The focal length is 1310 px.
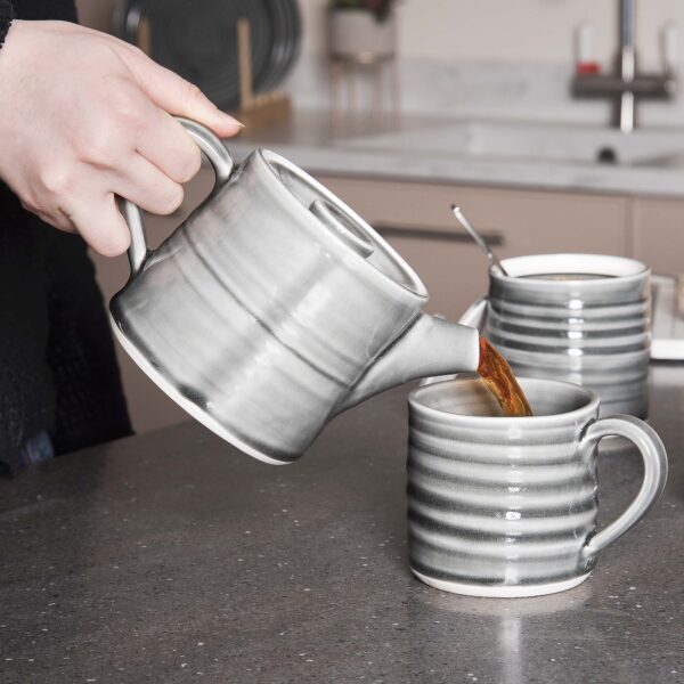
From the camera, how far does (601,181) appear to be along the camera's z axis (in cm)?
220

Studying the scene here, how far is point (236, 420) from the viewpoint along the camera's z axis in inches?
26.6

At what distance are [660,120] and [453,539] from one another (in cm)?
228

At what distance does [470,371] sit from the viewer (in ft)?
2.42

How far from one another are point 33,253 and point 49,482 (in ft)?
0.86

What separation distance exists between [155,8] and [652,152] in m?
1.25

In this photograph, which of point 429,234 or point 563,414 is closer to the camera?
point 563,414

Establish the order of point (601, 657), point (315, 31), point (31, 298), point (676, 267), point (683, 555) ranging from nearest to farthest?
point (601, 657) → point (683, 555) → point (31, 298) → point (676, 267) → point (315, 31)

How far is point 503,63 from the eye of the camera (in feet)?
10.0

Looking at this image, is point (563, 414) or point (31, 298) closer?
point (563, 414)

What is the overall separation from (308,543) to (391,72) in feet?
8.26

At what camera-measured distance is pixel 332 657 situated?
0.66 m

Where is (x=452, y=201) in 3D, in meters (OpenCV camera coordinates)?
(0.20, -0.25, 2.37)

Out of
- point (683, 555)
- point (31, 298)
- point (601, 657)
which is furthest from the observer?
point (31, 298)

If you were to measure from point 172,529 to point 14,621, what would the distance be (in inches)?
6.1

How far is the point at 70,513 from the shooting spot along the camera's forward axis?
0.89 meters

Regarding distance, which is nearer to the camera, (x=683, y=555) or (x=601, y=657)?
(x=601, y=657)

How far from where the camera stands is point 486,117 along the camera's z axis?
3076mm

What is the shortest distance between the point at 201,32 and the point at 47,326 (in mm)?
2152

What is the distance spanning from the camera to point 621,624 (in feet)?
2.27

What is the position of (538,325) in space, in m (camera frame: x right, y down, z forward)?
(0.15, -0.01, 1.00)

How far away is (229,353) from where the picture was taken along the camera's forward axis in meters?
0.67

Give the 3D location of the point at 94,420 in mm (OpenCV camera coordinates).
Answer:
(-245, 77, 1293)
